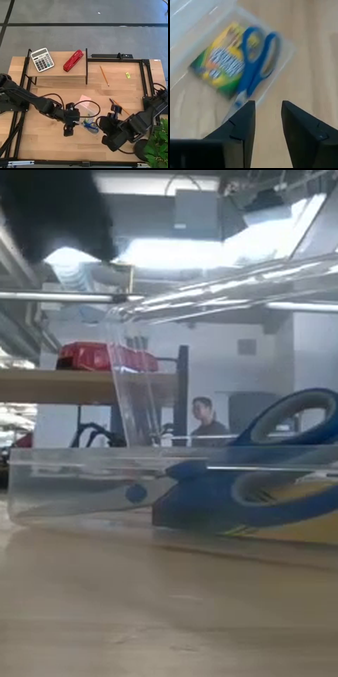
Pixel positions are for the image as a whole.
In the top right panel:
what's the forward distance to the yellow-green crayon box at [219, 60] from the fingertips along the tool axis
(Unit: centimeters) 13.6
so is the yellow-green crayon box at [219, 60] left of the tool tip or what Yes.
